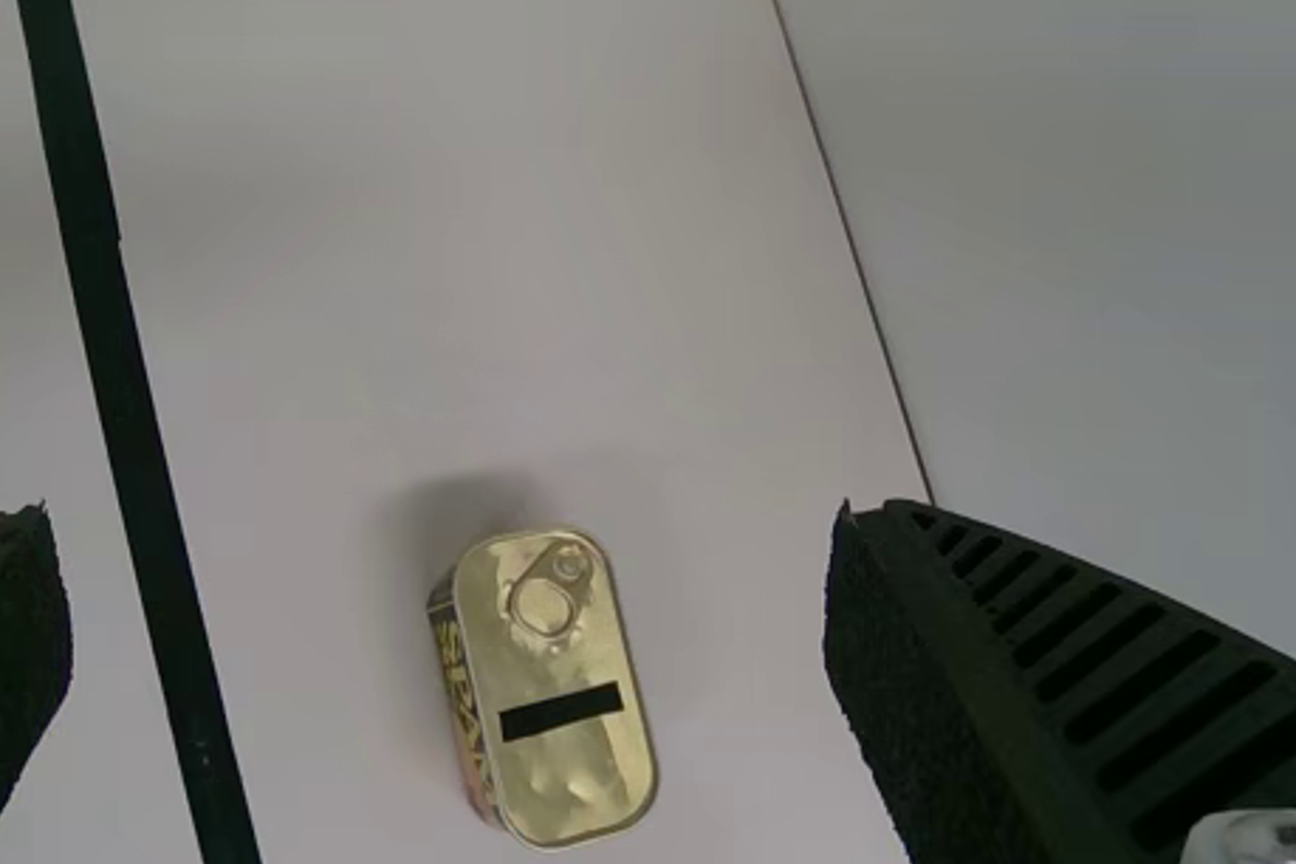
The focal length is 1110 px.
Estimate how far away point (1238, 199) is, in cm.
33.7
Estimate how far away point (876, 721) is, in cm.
10.3
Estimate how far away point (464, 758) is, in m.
0.384
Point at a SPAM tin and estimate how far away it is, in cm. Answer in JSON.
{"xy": [574, 777], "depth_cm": 35.5}
